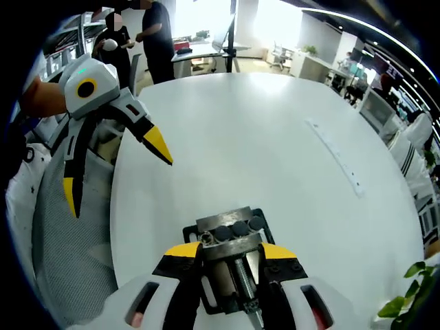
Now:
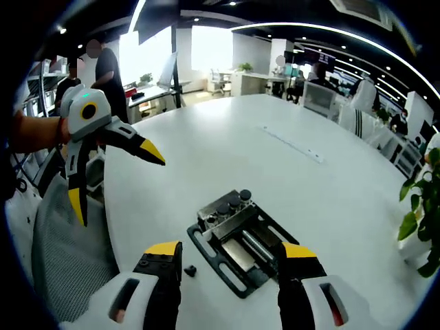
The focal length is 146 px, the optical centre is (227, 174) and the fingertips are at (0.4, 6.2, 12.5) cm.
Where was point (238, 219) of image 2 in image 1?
[236, 248]
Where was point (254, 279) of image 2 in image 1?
[227, 306]
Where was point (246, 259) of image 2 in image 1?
[228, 287]
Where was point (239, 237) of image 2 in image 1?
[231, 263]
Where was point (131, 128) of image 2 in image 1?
[141, 106]
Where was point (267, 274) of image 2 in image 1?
[239, 308]
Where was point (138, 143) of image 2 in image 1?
[143, 130]
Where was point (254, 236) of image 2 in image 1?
[246, 269]
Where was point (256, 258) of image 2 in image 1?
[238, 289]
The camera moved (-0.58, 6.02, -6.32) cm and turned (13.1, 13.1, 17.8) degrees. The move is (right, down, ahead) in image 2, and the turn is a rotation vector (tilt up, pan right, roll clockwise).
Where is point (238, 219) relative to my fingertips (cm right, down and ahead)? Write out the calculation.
Match in image 1: (236, 248)
Lens distortion: small
Corrected for the turn = (236, 248) rotated by (-13.1, -13.1, -17.8) degrees = (233, 293)
Shift in y = 293 - 219 = 74 px
Pixels from centre = 293 - 174 = 119 px
Depth = (focal length * move down - pixels from centre * move ahead) / shift = (146 * 6.02 - 119 * (-6.32)) / 74 = (878.92 - (-752.08)) / 74 = 1631 / 74 = 22.0 cm
Right of the camera ≈ 1.8 cm
Down from the camera ≈ 7.1 cm
From the fingertips = (right, down, depth) - fingertips = (1.8, 7.1, 22.0) - (0.4, 6.2, 12.5) = (1.4, 0.9, 9.5) cm
If I closed now, would that point be between the fingertips? no
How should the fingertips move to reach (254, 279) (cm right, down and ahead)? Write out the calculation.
Match in image 1: (227, 306)
Lens distortion: too large to triangulate
Estimated depth ≈ 16.4 cm
Right of the camera ≈ 3.9 cm
Down from the camera ≈ 14.7 cm
From the fingertips = (right, down, depth) - fingertips = (3.9, 14.7, 16.4) - (0.4, 6.2, 12.5) = (3.5, 8.5, 3.9) cm
If I closed now, would that point be between the fingertips? no
